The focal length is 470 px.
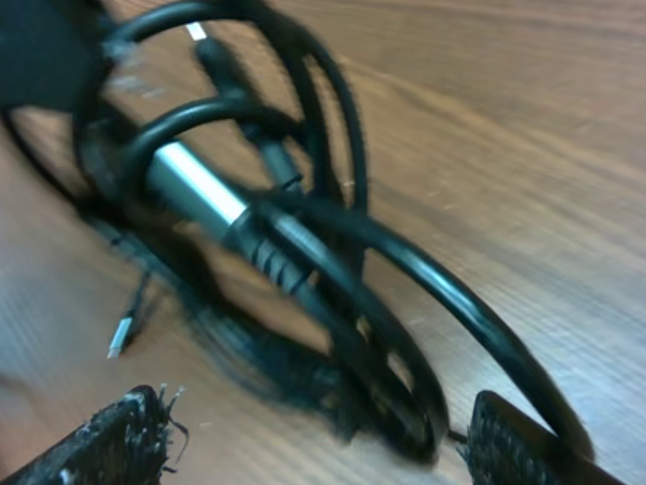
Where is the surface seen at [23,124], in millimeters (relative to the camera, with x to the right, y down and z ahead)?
(-283, -112, 442)

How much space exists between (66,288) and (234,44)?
0.24m

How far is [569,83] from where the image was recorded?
27.7 cm

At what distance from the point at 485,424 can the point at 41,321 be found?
33.0 cm

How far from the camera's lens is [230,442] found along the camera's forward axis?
0.808 ft

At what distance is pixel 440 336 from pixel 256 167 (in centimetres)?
16.9

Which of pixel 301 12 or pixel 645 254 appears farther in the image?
pixel 301 12

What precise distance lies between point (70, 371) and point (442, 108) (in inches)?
11.41

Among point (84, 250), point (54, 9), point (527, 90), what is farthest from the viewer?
point (84, 250)

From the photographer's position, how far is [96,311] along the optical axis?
12.34 inches

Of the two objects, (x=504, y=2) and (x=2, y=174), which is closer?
(x=504, y=2)

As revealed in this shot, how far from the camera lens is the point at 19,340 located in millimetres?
324

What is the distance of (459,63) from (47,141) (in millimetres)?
355

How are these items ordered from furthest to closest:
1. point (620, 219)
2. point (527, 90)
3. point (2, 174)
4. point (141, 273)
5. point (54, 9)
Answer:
1. point (2, 174)
2. point (141, 273)
3. point (527, 90)
4. point (620, 219)
5. point (54, 9)

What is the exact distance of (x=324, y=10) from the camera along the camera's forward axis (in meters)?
0.38

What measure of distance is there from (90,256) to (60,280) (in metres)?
0.03

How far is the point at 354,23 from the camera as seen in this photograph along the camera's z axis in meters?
0.36

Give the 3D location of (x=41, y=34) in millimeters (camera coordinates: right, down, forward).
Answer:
(-41, -31, 68)

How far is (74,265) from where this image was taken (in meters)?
0.34

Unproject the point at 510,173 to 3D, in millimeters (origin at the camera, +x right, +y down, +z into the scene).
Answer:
(105, -39, 263)

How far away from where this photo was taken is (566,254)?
0.768 feet

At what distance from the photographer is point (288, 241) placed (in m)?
0.09

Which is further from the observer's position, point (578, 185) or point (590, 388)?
point (578, 185)
